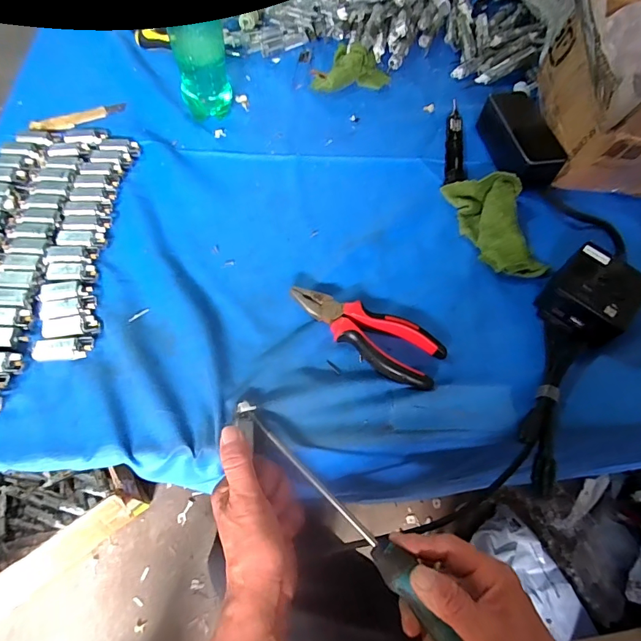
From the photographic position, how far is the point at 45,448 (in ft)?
1.15

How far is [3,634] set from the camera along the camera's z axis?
0.79m

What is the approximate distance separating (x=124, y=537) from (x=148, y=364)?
2.259ft

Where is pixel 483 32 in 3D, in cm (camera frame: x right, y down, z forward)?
(24.2, -42.8, 62.7)

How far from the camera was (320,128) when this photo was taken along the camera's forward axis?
21.74 inches

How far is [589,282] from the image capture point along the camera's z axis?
0.40m

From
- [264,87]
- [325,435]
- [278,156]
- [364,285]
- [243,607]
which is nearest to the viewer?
[243,607]

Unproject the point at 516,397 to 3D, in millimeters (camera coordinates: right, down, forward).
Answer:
(181, 71, 390)

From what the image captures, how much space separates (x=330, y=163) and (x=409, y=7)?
355 mm

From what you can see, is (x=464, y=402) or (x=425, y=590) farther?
(x=464, y=402)

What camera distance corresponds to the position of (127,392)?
14.62 inches

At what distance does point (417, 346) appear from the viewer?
1.320 ft

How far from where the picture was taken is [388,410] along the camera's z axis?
374 mm

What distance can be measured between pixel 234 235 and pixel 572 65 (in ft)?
1.44

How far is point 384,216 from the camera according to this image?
1.600 ft

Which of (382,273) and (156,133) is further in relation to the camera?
(156,133)

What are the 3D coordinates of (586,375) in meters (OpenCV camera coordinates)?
(0.255, 0.053, 0.405)

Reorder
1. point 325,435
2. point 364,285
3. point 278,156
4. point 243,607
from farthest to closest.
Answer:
point 278,156, point 364,285, point 325,435, point 243,607

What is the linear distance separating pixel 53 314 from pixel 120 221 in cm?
12.4

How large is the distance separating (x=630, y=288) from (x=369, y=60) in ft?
1.51

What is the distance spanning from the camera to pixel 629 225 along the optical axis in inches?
19.14

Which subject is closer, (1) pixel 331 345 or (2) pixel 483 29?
(1) pixel 331 345

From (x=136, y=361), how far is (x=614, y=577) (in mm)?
946
